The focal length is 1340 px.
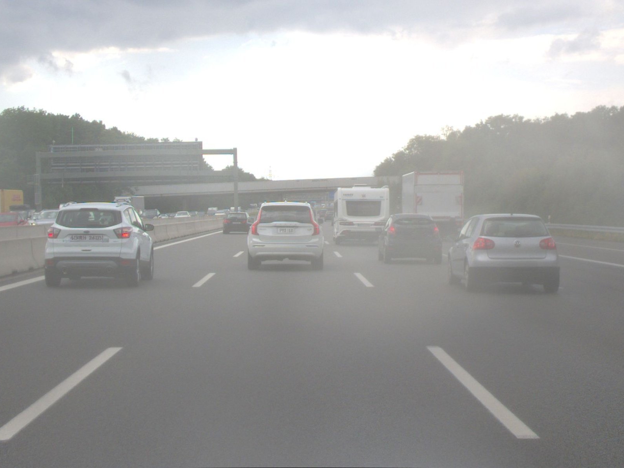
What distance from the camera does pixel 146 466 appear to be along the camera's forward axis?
786 centimetres

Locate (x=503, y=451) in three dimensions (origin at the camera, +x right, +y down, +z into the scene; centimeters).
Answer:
(123, 138, 858)

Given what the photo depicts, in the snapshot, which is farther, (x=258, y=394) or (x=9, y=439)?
(x=258, y=394)

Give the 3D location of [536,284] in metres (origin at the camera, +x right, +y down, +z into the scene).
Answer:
(3.94, 0.89, 23.52)

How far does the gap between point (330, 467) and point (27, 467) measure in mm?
1802

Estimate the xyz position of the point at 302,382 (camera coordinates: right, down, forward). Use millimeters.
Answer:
(-84, 1295, 11752)

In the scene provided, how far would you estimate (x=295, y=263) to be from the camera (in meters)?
32.2

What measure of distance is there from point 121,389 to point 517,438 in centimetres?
388

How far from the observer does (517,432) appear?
9.24 meters

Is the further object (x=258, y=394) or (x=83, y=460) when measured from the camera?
(x=258, y=394)

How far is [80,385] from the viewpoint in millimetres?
11623

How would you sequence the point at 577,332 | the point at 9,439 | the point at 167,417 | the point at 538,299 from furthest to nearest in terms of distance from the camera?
the point at 538,299 > the point at 577,332 > the point at 167,417 > the point at 9,439

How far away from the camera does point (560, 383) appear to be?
38.9 feet

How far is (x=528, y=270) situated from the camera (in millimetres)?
23658

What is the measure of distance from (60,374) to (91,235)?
478 inches

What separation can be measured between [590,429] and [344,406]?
1.99 meters

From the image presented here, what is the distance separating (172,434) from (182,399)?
1.48 m

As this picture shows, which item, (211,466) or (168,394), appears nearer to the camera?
(211,466)

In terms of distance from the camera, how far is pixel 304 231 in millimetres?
32054

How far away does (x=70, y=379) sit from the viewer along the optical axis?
11.9 m

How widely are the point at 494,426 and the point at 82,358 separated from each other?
560 cm

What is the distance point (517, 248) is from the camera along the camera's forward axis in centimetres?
2355

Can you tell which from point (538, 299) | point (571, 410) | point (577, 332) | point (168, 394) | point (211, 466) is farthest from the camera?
point (538, 299)
